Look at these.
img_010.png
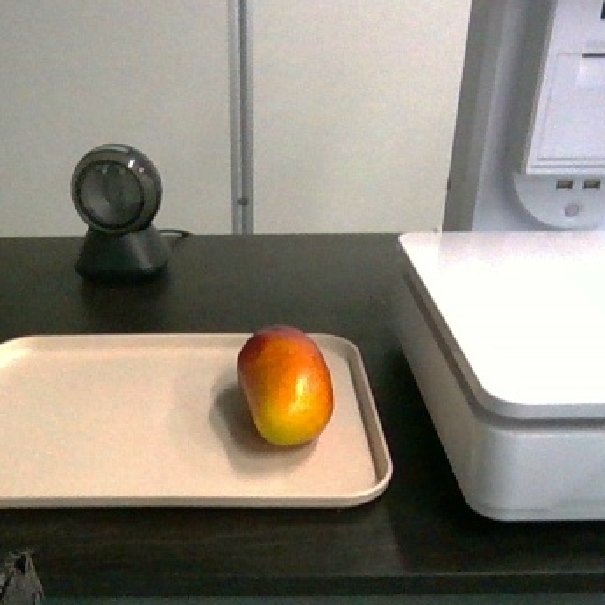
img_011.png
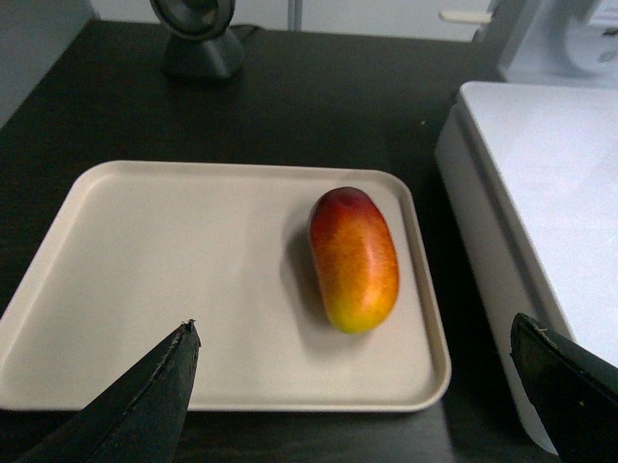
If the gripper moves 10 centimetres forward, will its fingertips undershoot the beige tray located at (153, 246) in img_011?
Yep.
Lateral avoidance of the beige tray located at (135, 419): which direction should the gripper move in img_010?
Right.
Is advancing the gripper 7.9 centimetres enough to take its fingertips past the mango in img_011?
Nope.
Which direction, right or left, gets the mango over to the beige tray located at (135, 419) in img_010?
Left.
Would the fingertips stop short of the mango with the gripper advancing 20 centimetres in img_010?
Yep.
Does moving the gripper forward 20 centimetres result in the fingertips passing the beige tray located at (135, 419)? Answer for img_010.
Nope.
